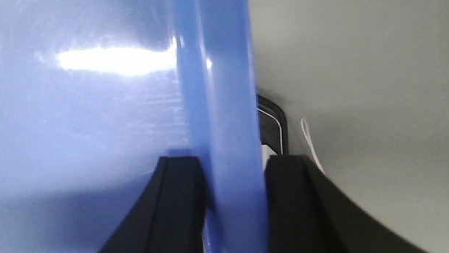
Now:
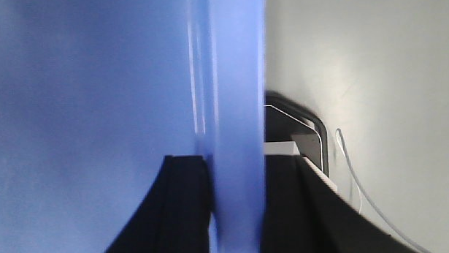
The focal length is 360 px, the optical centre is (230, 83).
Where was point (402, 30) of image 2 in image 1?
[368, 22]
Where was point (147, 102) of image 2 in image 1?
hidden
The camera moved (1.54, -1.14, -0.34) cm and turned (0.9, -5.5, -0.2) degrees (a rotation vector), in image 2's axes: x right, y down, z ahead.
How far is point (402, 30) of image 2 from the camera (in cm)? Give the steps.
Match in image 1: (368, 22)
Lens distortion: small
Corrected for the turn = (368, 22) rotated by (-0.9, 5.5, 0.2) degrees = (409, 26)
Disparity in x = 409 - 402 = 7 px, too small to triangulate
Depth ≈ 93.4 cm
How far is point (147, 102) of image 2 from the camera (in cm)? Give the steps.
Match in image 1: hidden, so can't triangulate
Depth ≈ 17.0 cm
